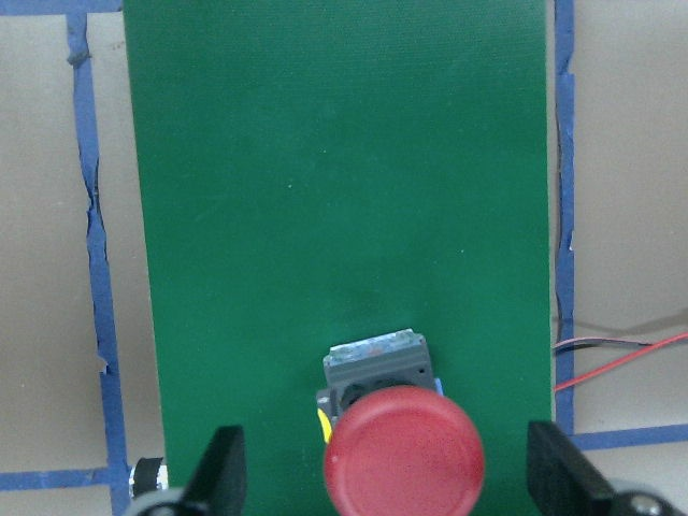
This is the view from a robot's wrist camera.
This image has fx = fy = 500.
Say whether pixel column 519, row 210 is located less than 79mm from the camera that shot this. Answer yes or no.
No.

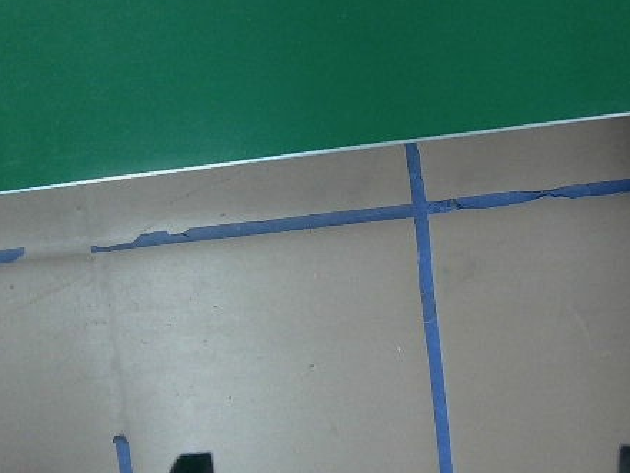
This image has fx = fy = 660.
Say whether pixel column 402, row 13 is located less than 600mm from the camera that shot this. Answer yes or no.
Yes.

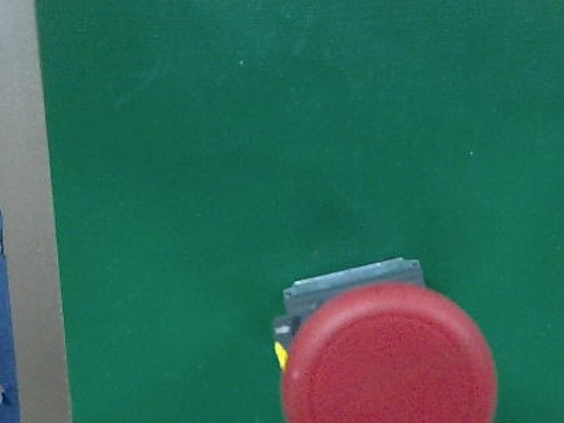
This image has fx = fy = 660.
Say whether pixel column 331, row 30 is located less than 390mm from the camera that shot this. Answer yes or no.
Yes.

